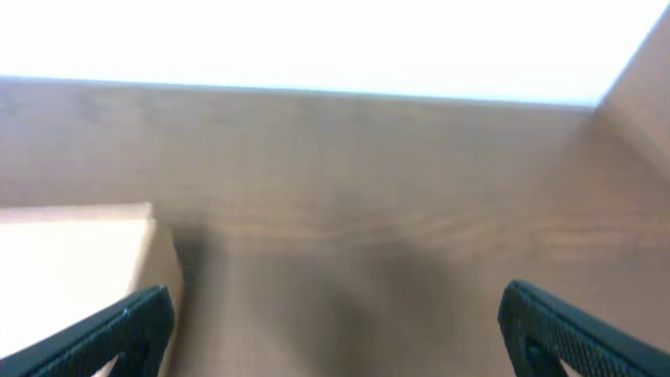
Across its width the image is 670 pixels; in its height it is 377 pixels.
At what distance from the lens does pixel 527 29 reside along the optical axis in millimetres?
545

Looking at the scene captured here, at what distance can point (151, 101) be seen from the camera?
0.509m

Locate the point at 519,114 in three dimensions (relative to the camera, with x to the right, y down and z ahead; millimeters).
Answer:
(311, -120, 559)

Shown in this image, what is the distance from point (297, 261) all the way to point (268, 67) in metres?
0.372

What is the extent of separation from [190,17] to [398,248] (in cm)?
46.0

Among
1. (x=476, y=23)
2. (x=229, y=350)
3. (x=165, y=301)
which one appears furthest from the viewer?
(x=476, y=23)

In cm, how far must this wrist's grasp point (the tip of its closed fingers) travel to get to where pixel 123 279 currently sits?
17.5

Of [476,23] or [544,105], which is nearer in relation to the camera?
[476,23]

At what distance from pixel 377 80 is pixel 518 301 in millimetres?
555

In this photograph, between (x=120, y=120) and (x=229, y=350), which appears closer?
(x=229, y=350)

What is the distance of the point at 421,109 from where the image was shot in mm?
546

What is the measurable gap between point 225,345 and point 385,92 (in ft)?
1.472

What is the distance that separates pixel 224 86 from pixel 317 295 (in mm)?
385

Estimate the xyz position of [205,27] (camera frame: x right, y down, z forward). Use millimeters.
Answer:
(-197, -249, 528)

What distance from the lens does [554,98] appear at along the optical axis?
1.979 ft

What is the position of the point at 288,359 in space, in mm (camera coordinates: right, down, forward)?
(-36, 143, 280)

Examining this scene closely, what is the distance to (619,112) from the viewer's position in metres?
0.586

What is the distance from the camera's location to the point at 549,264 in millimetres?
362

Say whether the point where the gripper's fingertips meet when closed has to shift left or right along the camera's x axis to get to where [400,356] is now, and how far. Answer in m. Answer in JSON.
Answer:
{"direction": "right", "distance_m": 0.059}

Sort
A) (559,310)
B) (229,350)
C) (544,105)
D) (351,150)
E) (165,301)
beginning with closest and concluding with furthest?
1. (559,310)
2. (165,301)
3. (229,350)
4. (351,150)
5. (544,105)

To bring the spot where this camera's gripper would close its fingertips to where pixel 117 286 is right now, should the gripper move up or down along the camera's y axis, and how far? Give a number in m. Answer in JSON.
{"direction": "down", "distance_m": 0.026}

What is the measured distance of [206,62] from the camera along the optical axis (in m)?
0.569

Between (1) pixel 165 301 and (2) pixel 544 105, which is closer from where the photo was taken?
(1) pixel 165 301

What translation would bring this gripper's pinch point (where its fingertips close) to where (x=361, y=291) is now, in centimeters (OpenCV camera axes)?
(2.9, 6.6, 23.1)

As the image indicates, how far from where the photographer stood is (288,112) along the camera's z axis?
51.5cm

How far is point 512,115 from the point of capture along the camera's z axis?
55.5 cm

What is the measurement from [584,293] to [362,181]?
26.1 cm
